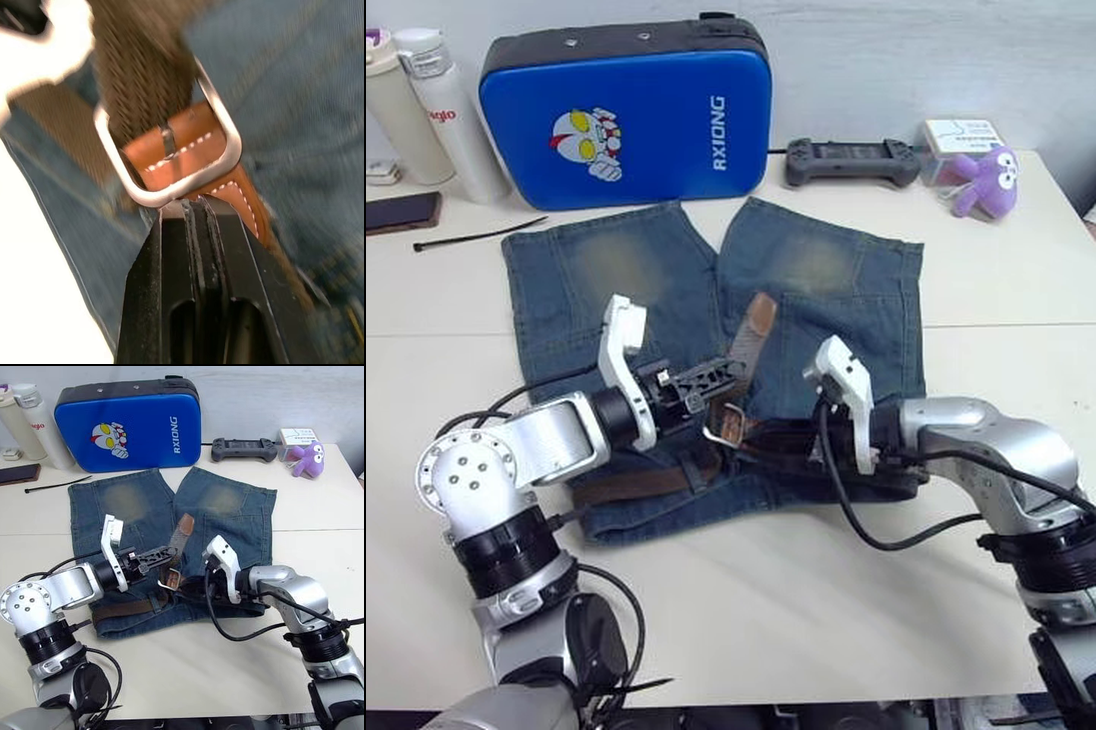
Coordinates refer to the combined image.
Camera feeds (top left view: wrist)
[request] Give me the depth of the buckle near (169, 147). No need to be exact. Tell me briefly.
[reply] Estimated at 0.11m.
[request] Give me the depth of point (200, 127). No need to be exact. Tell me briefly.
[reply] Estimated at 0.11m.
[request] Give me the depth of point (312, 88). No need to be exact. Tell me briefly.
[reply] Estimated at 0.18m.
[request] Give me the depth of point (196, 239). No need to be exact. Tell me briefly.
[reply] Estimated at 0.07m.
